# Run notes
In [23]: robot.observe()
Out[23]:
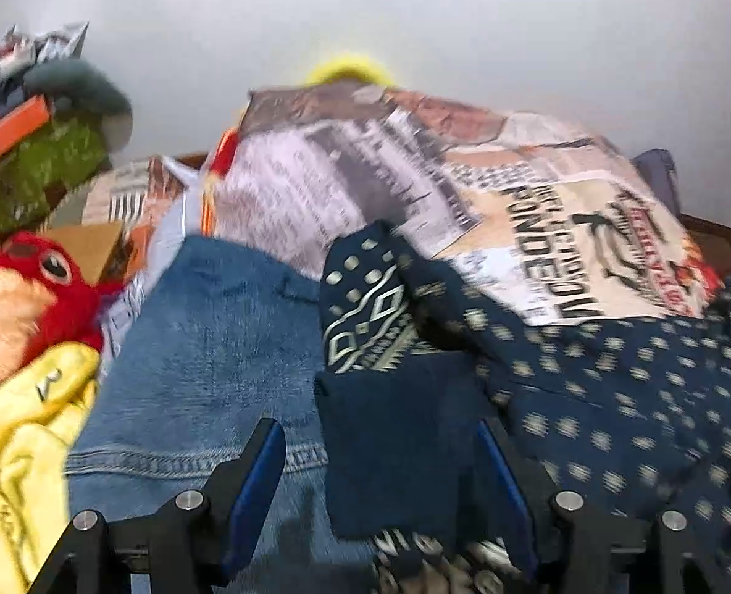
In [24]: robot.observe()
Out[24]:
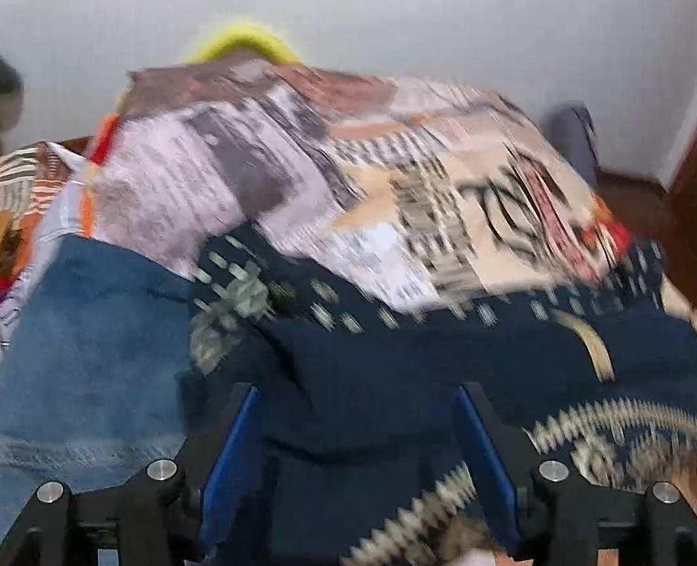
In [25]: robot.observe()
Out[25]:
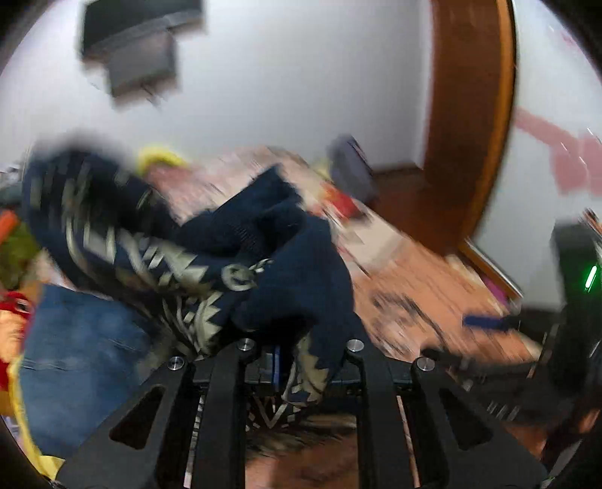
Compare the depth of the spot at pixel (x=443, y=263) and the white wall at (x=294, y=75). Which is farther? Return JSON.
{"result": "white wall at (x=294, y=75)"}
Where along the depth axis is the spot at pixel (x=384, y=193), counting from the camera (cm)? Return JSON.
{"result_cm": 162.1}
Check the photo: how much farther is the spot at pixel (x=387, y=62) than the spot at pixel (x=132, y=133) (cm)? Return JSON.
{"result_cm": 30.9}
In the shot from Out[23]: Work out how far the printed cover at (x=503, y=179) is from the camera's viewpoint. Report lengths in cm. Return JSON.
{"result_cm": 47.1}
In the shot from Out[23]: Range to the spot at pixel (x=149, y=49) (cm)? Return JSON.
{"result_cm": 97.9}
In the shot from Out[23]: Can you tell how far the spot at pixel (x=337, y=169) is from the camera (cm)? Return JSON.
{"result_cm": 42.5}
